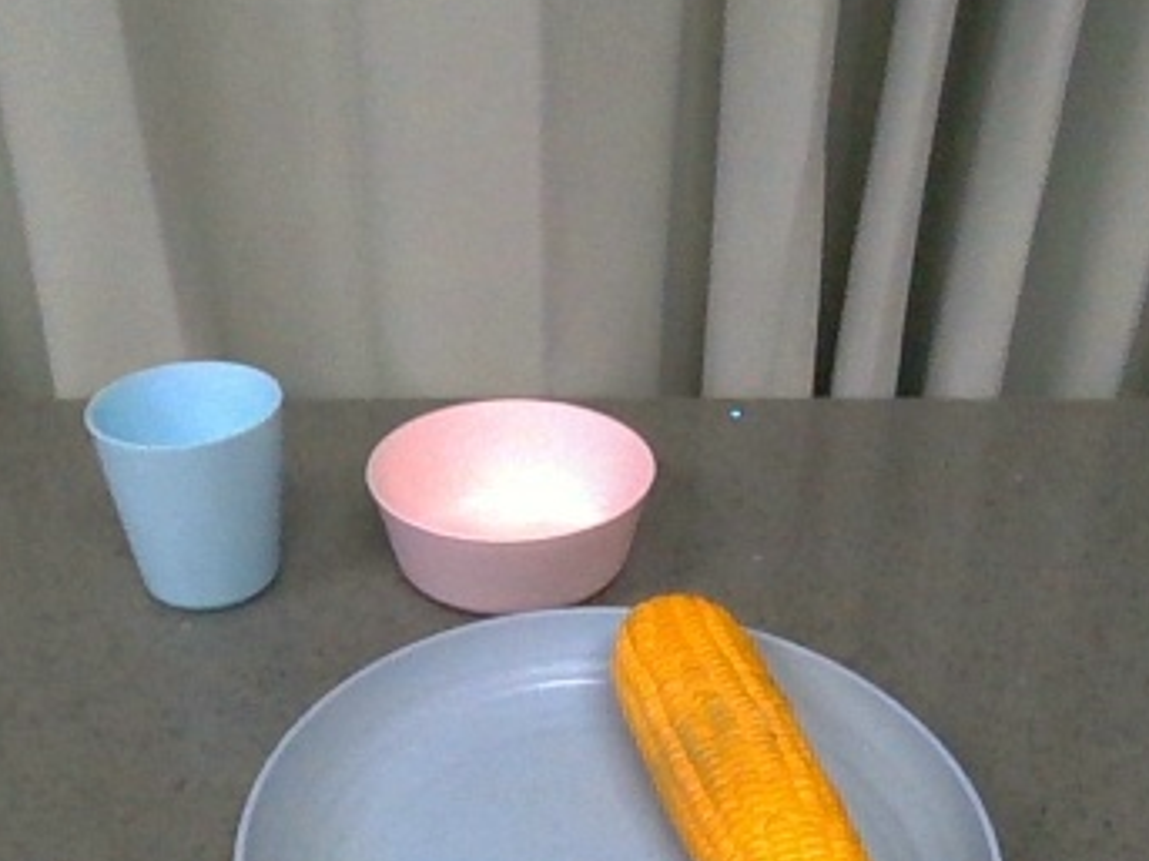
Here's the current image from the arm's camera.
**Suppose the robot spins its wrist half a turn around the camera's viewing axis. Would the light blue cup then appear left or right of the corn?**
right

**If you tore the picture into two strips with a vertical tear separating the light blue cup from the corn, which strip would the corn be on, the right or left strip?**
right

